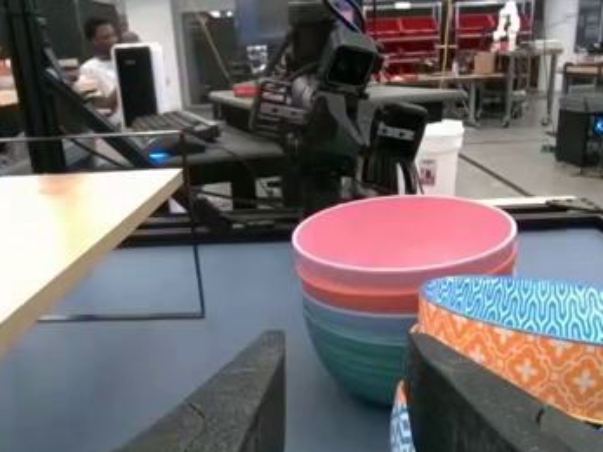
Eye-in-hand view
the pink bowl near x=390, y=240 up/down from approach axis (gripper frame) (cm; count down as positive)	8.9
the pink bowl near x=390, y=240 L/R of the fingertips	right
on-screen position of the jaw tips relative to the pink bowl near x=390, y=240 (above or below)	below
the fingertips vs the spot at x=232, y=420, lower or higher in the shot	higher
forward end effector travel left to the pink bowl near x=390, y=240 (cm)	33.4
